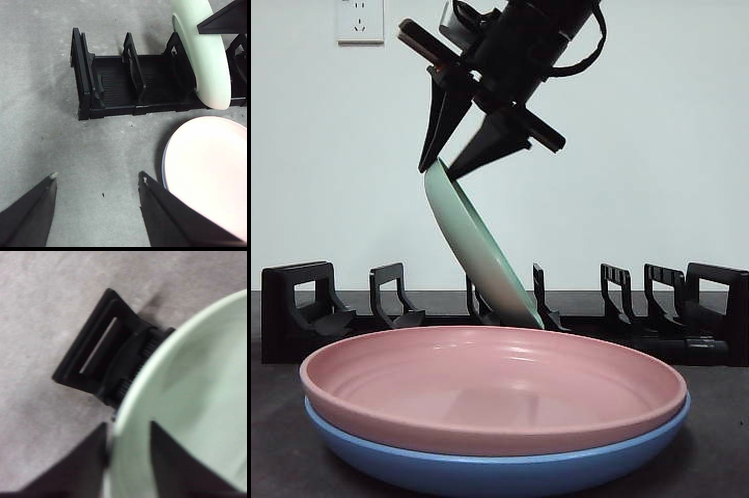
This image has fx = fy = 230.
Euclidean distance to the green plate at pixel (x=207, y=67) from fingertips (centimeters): 23
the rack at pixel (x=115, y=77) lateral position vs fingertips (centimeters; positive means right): +3
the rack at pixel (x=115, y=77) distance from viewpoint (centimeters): 41
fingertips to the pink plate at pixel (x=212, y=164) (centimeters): 31
